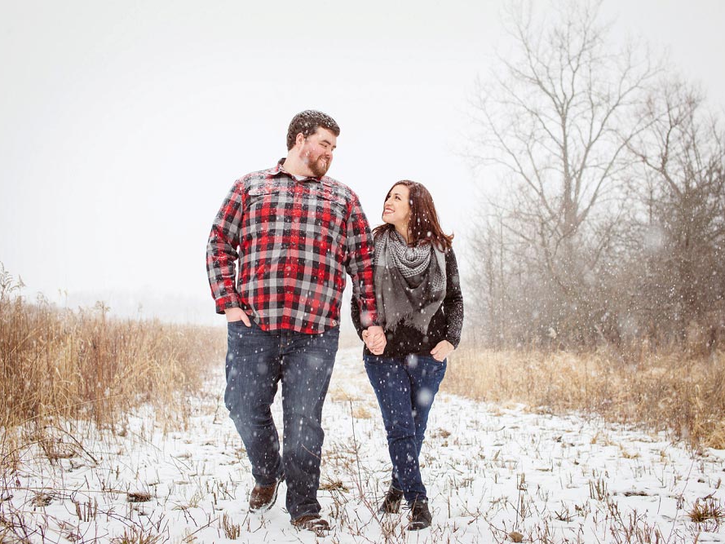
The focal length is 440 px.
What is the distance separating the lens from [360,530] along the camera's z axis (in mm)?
2294

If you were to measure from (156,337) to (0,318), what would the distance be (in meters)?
3.59

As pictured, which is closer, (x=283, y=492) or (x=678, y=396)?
(x=283, y=492)

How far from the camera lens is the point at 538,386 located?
7.11 meters

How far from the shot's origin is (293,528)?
2.29 metres

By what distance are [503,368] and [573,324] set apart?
4.49m

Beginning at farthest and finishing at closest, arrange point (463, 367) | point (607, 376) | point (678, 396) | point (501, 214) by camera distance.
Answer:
point (501, 214) → point (463, 367) → point (607, 376) → point (678, 396)

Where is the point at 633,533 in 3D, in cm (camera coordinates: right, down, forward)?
(136, 131, 220)

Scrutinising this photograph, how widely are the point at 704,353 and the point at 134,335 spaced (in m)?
10.7

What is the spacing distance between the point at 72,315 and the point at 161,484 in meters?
3.63

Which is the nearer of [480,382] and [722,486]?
[722,486]

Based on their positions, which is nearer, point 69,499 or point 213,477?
point 69,499

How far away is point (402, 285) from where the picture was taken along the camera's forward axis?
8.61 ft

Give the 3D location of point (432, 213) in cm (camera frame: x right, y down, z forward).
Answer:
(44, -37, 279)

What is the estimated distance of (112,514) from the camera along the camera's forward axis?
2342 mm

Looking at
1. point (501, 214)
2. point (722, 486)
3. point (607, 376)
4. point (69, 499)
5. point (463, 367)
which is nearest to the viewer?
point (69, 499)

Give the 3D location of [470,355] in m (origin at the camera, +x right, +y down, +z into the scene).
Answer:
(2.94, 2.25, 11.95)

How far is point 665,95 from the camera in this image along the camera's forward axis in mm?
13374

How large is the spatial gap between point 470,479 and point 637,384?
14.7ft

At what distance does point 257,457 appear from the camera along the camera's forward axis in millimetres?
2499

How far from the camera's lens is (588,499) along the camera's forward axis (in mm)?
2840

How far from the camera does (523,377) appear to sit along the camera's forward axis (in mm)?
7818

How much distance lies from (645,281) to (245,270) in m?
11.1
